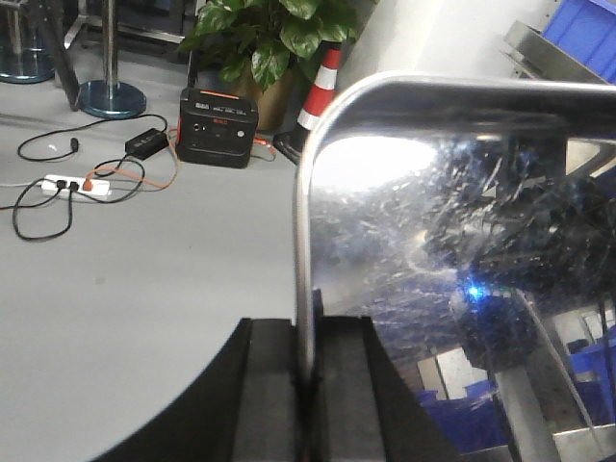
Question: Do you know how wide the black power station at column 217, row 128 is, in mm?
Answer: I'd say 285 mm.

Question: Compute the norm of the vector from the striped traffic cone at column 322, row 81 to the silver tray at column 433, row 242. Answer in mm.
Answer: My estimate is 1848 mm.

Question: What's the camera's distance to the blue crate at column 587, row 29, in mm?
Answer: 1181 mm.

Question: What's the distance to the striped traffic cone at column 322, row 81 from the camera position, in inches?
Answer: The depth is 77.1 in.

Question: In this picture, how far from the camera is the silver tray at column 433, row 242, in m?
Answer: That's 0.193 m.

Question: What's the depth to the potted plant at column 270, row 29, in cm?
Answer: Depth: 187.4 cm.

